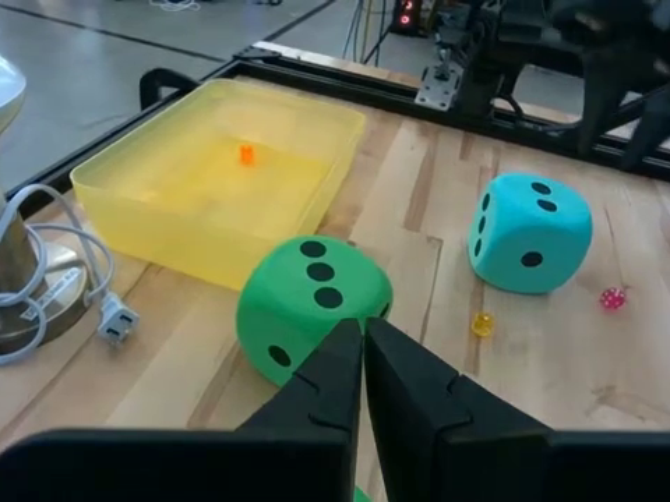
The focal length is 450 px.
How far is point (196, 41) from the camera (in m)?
3.44
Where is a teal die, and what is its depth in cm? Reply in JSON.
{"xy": [531, 230], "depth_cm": 35.6}
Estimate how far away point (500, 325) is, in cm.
36.8
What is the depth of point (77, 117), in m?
2.35
